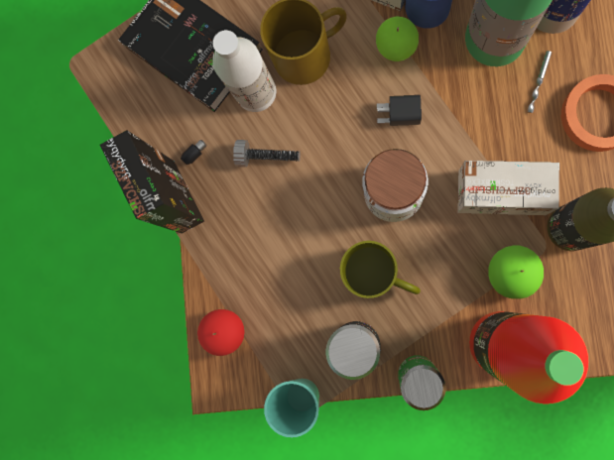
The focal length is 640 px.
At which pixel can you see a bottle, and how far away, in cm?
(531, 354), 59.9 cm

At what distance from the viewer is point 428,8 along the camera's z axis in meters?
0.859

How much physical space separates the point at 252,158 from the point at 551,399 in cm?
51.0

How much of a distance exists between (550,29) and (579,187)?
230mm

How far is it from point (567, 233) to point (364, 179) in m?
0.267

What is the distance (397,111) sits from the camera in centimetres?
87.7

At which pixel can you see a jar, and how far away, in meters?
[395,184], 0.790 meters

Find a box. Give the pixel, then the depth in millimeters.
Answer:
(508, 187), 815 millimeters

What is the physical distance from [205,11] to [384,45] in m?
0.267

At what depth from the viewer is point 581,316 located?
0.854 meters

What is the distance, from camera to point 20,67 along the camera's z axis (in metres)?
1.669

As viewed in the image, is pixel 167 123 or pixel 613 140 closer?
pixel 613 140

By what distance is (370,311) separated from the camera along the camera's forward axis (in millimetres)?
889

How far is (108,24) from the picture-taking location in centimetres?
165.4

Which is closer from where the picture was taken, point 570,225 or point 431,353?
point 570,225

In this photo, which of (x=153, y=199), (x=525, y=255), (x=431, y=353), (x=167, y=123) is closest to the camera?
(x=153, y=199)

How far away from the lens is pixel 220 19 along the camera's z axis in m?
0.931

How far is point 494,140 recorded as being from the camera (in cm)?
89.4

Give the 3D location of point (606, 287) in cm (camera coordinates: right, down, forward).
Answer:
(41.3, 7.9, 85.5)

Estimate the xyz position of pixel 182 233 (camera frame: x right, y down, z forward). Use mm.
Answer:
(-180, 5, 930)
